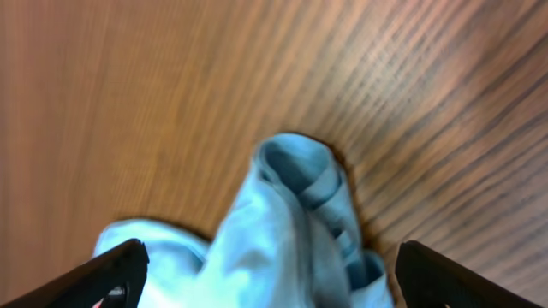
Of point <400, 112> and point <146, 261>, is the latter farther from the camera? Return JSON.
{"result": false}
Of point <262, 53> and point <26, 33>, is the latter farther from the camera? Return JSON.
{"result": true}
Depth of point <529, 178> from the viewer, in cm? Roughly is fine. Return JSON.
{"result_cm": 11}
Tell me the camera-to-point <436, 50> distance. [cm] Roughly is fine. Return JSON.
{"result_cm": 11}
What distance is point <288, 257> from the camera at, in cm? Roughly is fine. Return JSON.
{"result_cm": 13}
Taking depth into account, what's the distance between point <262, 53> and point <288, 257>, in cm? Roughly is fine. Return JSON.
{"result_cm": 11}
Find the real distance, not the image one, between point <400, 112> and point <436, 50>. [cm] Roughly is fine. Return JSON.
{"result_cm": 3}
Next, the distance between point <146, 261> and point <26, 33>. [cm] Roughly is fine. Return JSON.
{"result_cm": 31}
